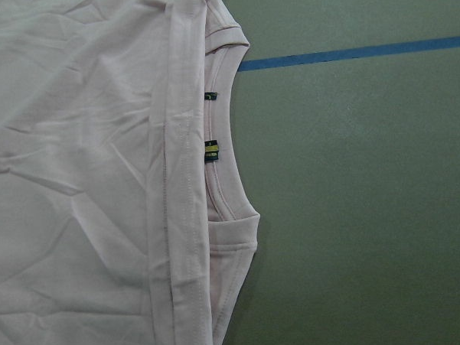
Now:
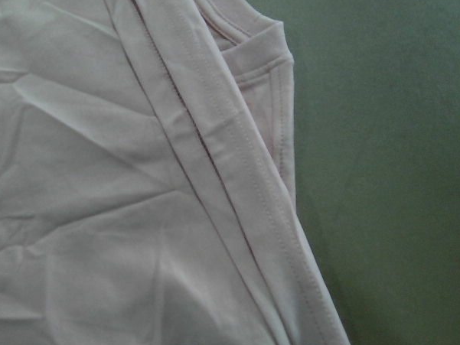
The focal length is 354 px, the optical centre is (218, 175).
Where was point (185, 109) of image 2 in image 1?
[168, 259]
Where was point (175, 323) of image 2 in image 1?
out of view
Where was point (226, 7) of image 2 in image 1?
[226, 188]
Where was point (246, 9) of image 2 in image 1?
[239, 195]
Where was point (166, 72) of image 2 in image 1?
[165, 226]
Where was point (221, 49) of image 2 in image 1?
[210, 220]
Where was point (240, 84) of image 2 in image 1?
[213, 252]
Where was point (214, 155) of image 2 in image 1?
[175, 303]
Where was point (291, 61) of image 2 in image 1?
[254, 249]
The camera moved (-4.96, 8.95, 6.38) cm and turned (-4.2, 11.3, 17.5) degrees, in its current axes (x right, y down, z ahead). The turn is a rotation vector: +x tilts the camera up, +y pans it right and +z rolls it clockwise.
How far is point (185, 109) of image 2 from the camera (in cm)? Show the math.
In image 1: (168, 259)
Lens distortion: small
With the camera's turn undone = (168, 259) rotated by (4.2, -11.3, -17.5) degrees = (121, 257)
Disparity in y = 257 − 109 = 148 px
Pixels from centre = 257 − 175 = 82 px
Depth = (focal length × move down − pixels from centre × move ahead) ÷ disparity = (354 × 8.95 − 82 × 6.38) ÷ 148 = (3168.3 − 523.16) ÷ 148 = 2645.14 ÷ 148 = 17.9 cm
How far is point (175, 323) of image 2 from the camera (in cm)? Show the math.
In image 1: out of view, so can't triangulate
Depth ≈ 15.5 cm
